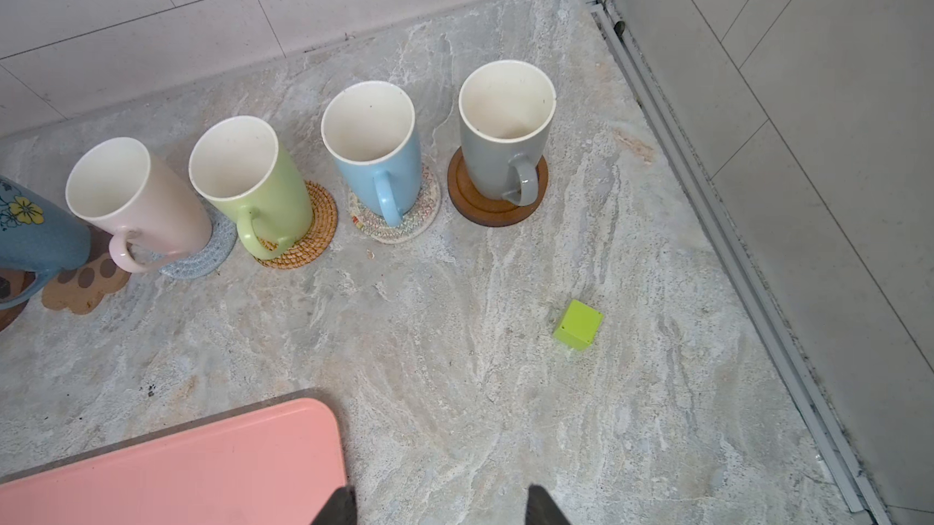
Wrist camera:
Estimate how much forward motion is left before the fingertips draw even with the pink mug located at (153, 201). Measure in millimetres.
approximately 273 mm
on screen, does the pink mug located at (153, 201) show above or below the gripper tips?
above
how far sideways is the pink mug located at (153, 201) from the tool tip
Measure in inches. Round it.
10 in to the left
